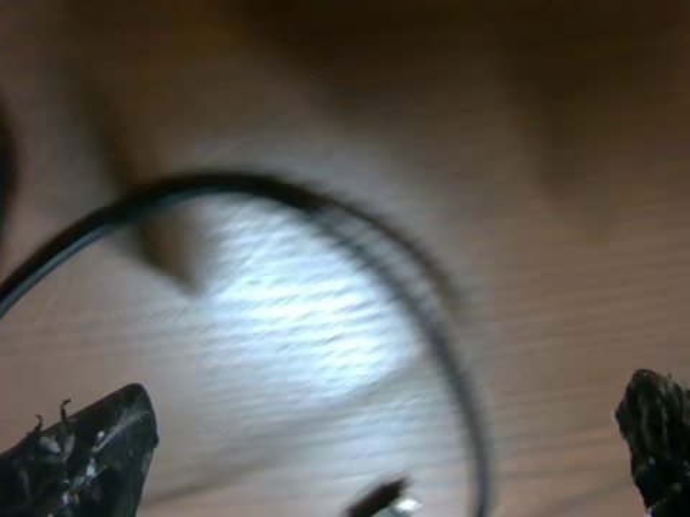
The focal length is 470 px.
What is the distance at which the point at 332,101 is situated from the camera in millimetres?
103

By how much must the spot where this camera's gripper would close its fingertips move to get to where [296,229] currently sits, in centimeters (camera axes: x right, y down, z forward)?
(-1.8, -4.2, 2.2)

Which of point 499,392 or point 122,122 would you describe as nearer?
point 122,122

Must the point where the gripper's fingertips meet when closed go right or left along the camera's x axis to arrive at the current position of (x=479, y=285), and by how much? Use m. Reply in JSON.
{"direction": "right", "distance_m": 0.031}

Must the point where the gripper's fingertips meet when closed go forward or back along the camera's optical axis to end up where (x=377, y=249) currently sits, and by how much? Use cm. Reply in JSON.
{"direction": "forward", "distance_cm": 2.6}

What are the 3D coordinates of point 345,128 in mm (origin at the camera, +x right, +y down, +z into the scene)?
(0, -30, 106)

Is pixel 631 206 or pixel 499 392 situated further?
pixel 499 392

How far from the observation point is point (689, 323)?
0.457ft

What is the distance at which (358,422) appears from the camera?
0.486ft

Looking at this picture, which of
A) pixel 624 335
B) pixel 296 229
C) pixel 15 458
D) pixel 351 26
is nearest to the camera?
pixel 15 458

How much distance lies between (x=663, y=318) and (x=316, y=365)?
107 mm

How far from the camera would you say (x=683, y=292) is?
0.134 metres

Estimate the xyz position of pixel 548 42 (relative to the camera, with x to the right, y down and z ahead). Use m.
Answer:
(0.045, -0.048, 0.100)

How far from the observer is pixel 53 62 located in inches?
3.82

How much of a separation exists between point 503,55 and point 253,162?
0.061 meters

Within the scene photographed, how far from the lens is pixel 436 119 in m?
0.107

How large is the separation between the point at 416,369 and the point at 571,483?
8.8 cm

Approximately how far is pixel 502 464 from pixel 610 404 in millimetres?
43

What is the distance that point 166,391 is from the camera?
137 mm

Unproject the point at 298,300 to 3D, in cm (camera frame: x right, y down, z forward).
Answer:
(-1.2, 1.1, 12.6)

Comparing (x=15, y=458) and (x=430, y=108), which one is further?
(x=430, y=108)

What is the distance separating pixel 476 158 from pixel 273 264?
0.057 meters

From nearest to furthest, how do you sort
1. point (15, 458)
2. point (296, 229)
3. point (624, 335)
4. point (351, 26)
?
point (15, 458) < point (351, 26) < point (296, 229) < point (624, 335)

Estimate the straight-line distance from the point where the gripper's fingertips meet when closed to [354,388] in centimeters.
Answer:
4.7

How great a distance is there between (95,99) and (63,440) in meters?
0.068

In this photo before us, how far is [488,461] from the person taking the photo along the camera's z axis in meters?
0.161

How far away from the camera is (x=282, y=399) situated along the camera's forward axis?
14.2 centimetres
